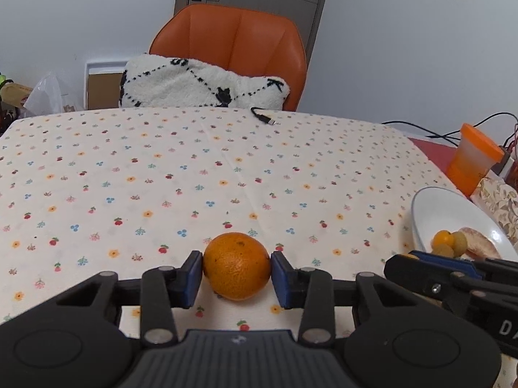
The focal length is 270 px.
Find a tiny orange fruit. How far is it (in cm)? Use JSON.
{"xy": [235, 261], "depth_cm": 14.3}
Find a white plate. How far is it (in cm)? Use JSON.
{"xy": [439, 208], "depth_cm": 25.3}
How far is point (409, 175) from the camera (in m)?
0.35
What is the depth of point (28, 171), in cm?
22.0
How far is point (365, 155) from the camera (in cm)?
36.3
